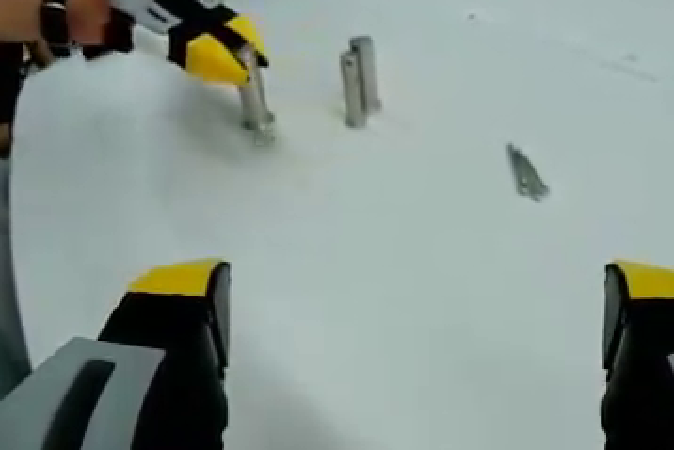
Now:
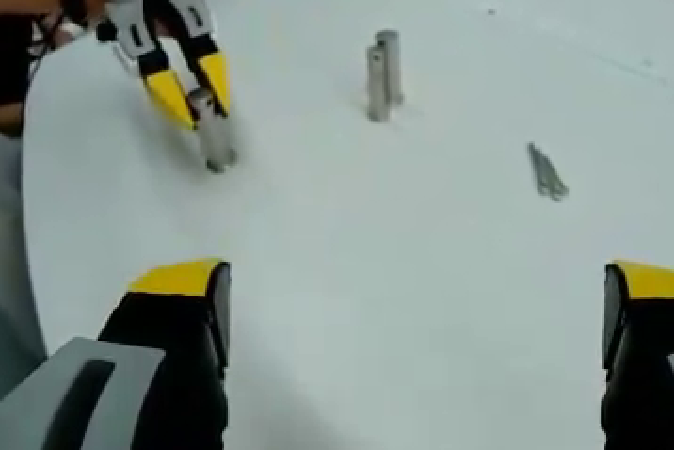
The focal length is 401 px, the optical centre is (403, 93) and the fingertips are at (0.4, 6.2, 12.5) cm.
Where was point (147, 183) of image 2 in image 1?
[135, 191]
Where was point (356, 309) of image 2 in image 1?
[338, 313]
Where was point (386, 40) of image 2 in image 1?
[360, 45]
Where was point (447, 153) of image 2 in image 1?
[425, 156]
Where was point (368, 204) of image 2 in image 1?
[346, 208]
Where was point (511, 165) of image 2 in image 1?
[492, 166]
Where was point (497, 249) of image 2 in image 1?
[479, 251]
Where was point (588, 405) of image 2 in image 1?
[585, 406]
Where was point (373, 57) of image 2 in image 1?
[346, 62]
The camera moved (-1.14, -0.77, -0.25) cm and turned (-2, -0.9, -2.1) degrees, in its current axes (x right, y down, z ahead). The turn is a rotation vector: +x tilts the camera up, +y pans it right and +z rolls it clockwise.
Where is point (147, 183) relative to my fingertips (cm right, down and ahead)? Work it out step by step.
Same point in image 1: (135, 191)
Lens distortion: too large to triangulate
Estimated depth ≈ 25.8 cm
Right of the camera ≈ -19.8 cm
Down from the camera ≈ 7.0 cm
From the fingertips = (right, down, depth) − fingertips = (-19.8, 7.0, 25.8) − (0.4, 6.2, 12.5) = (-20.2, 0.8, 13.3) cm
Between the fingers? no
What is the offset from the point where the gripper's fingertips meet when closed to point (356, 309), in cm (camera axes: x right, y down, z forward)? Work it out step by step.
Same point in image 1: (338, 313)
Lens distortion: too large to triangulate
Estimated depth ≈ 18.8 cm
Right of the camera ≈ -2.5 cm
Down from the camera ≈ 11.4 cm
From the fingertips = (right, down, depth) − fingertips = (-2.5, 11.4, 18.8) − (0.4, 6.2, 12.5) = (-2.9, 5.2, 6.3) cm
Between the fingers? no
